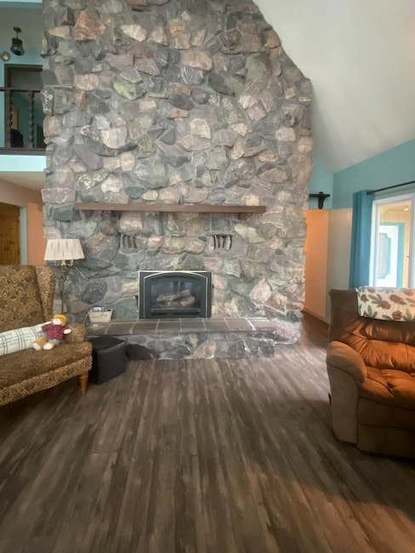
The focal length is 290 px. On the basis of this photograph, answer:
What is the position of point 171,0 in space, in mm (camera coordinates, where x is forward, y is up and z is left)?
(3187, 3306, 437)

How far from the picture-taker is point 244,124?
345 centimetres

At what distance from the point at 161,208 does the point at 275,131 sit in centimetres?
175

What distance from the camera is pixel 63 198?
334 centimetres

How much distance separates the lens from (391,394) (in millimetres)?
1884

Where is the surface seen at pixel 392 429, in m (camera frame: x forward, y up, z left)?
(1.93, -0.96, -1.17)

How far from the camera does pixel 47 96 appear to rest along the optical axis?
3.17m

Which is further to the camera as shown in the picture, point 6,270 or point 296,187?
point 296,187

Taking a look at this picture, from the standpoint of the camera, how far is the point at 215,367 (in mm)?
3212

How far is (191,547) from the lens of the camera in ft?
4.63

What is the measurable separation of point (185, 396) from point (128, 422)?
55cm

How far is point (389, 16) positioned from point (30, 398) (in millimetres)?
4487

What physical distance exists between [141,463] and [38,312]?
1631 mm

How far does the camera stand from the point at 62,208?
132 inches

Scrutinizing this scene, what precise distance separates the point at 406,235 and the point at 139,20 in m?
4.15

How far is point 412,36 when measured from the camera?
7.48ft

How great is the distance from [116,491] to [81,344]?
1.24 meters

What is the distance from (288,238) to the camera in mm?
3704

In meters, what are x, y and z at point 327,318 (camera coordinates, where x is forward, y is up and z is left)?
(4.96, -0.68, -2.01)

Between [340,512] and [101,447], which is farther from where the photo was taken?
[101,447]

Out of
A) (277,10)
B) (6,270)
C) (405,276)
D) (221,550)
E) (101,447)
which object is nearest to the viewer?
(221,550)

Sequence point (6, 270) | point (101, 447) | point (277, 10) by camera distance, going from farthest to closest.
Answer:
point (277, 10), point (6, 270), point (101, 447)
